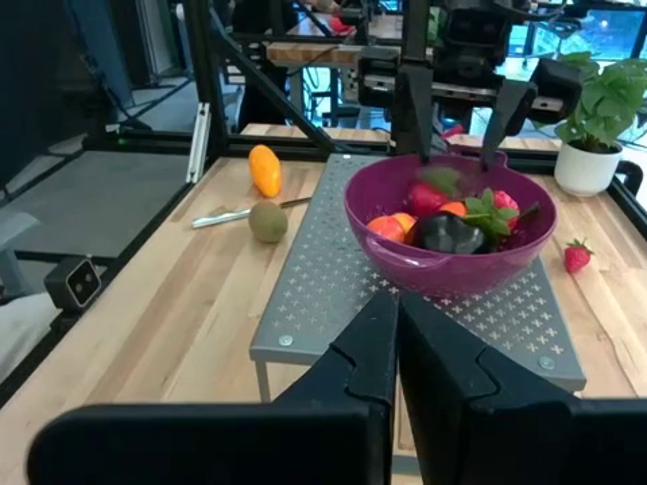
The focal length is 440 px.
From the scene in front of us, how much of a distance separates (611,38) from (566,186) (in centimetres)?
458.9

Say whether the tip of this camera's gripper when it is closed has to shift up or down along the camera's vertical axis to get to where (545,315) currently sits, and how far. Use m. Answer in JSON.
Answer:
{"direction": "down", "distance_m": 0.035}

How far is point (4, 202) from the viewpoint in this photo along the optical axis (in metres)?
2.631

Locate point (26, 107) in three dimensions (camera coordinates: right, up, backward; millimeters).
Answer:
(-1903, 872, -2977)

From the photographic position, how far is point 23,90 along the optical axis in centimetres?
294.5

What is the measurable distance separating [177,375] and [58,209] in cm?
250.4

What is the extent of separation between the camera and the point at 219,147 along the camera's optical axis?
864 millimetres

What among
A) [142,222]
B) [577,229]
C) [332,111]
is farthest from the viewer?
[332,111]

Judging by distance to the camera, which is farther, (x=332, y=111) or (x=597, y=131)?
(x=332, y=111)

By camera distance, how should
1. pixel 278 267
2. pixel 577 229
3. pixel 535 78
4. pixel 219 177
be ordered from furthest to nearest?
pixel 219 177 > pixel 577 229 > pixel 278 267 > pixel 535 78

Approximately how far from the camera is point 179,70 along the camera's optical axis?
4.618 metres

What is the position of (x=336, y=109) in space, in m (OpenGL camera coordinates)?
(0.097, 0.952, -3.148)

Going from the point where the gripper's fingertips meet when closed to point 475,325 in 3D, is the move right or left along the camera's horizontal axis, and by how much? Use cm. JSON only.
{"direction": "right", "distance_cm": 8.6}

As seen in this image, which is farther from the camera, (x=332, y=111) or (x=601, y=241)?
(x=332, y=111)

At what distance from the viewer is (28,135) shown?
3.015m

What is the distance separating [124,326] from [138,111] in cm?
373.1

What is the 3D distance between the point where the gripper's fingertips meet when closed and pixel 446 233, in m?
0.191

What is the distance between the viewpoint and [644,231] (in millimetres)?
617

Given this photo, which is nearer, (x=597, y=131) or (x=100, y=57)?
(x=597, y=131)

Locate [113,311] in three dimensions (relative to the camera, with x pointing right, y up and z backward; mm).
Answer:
(-237, -79, -521)

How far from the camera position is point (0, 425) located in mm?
405

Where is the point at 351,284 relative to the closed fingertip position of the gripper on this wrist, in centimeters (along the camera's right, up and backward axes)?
(0.2, -1.5, -23.6)

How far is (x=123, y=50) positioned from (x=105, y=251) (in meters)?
2.556

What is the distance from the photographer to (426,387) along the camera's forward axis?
0.077m

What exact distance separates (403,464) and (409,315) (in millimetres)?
318

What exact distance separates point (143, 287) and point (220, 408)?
56.2 centimetres

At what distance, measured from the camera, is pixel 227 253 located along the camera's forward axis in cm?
60.7
